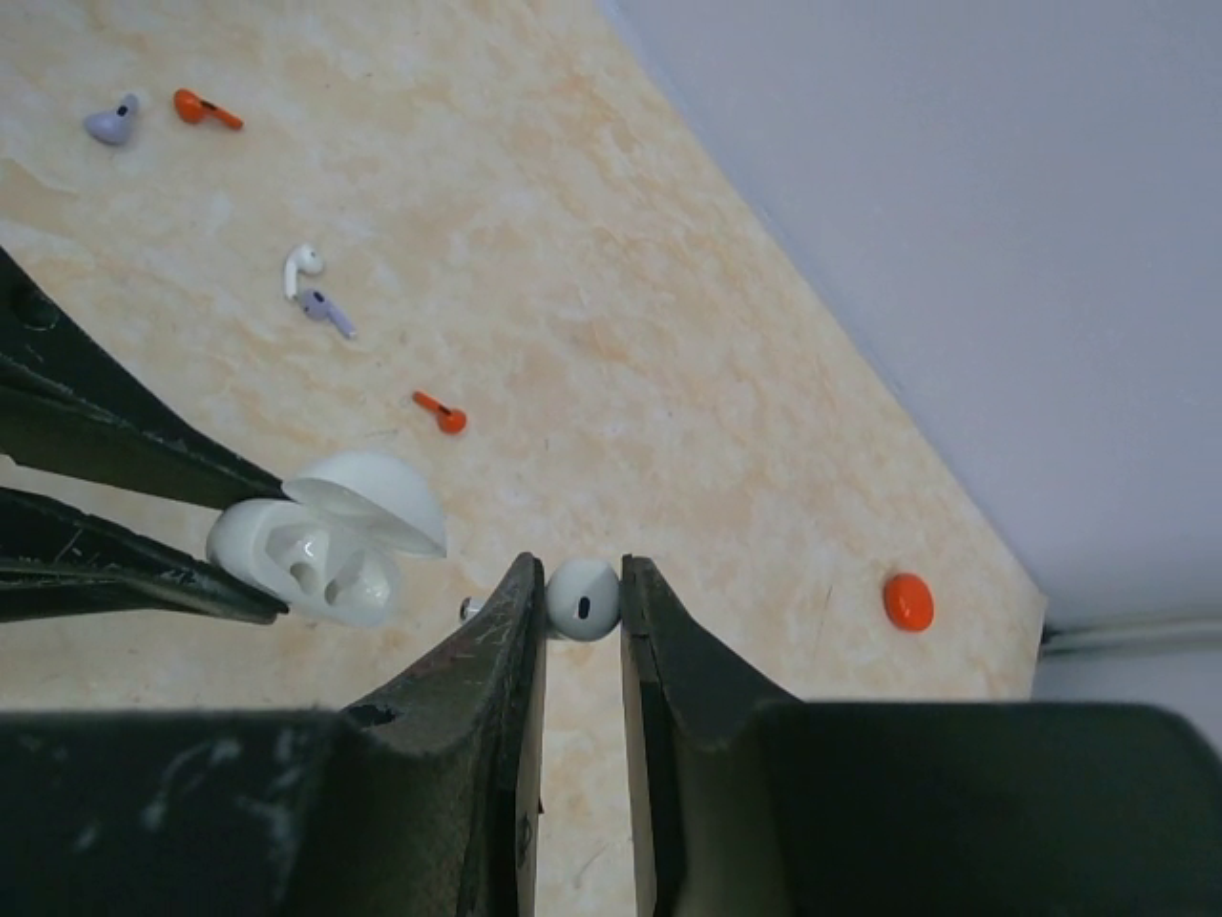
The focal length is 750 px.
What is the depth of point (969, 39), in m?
0.519
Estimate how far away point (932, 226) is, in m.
0.614
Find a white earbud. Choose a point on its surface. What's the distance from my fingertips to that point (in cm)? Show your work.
Where the fingertips would meet: at (592, 566), depth: about 14.9 cm
White earbud: at (583, 587), depth: about 14.1 cm
Ahead = object depth - fingertip depth = 14.1 - 14.9 = -0.8 cm
Right of the fingertips: about -0.1 cm
Down from the fingertips: about 0.3 cm
Distance = sqrt(ahead^2 + right^2 + down^2) = sqrt((-0.8)^2 + (-0.1)^2 + 0.3^2) = 0.9 cm
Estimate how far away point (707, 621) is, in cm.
50.0
